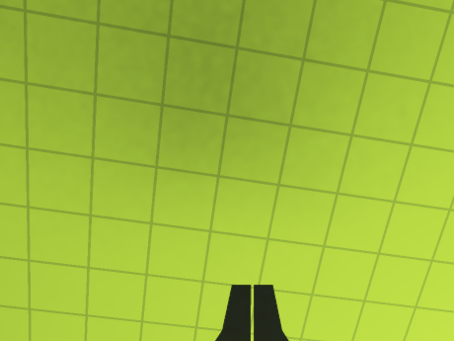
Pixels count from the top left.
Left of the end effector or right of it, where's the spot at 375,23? right
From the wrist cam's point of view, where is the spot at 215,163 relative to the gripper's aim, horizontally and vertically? 17 millimetres left and 22 millimetres up
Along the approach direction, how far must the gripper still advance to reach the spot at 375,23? approximately 79 millimetres
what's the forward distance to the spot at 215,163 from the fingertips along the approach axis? approximately 75 millimetres
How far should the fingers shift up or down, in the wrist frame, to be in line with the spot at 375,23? 83 millimetres up
